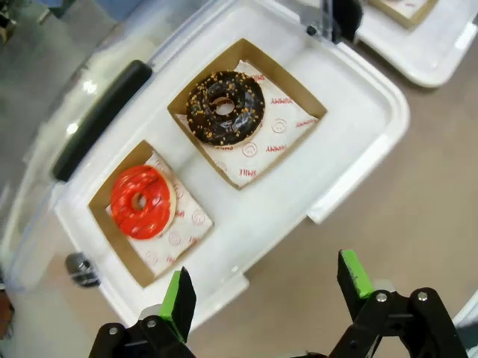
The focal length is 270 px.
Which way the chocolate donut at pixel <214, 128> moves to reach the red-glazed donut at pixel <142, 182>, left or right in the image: left.
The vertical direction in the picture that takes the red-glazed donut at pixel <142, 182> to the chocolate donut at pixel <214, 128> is up.
